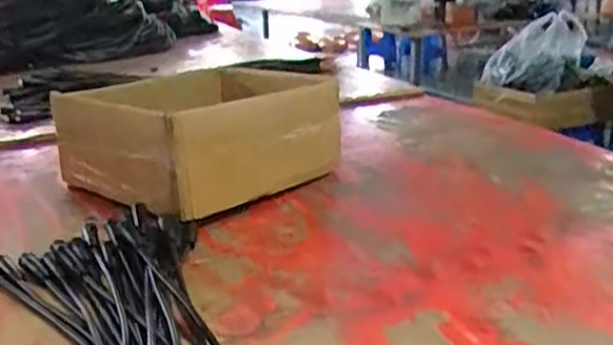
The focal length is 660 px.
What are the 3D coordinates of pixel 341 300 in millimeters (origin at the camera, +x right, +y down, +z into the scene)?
(40, 146, 748)

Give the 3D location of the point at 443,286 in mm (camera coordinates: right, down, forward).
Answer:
(161, 134, 771)

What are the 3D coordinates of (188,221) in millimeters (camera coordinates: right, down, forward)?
(-185, 77, 1028)

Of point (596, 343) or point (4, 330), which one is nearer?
point (596, 343)

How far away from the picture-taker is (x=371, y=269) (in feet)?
2.603

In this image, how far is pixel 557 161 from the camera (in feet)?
4.239

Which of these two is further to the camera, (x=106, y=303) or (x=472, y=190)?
(x=472, y=190)

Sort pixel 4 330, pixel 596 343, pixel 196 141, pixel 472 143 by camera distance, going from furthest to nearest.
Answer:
pixel 472 143, pixel 196 141, pixel 4 330, pixel 596 343

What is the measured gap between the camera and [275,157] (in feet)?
3.704

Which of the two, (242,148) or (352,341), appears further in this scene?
(242,148)

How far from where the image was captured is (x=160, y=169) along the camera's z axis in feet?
3.511

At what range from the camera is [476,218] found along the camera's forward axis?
921 millimetres

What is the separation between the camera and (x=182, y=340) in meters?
0.723

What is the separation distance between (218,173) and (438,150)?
0.641 m

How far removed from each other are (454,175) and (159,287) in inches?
23.97

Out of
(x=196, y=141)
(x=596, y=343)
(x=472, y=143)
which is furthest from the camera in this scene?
(x=472, y=143)

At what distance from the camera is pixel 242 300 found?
2.582 ft

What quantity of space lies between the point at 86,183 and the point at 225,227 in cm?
31.9

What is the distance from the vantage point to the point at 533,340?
690 mm

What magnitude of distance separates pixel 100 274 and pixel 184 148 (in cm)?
25.2

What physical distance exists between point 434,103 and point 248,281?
4.214 ft

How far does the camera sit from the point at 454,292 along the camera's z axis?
76.0 cm

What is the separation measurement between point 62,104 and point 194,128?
0.835 ft
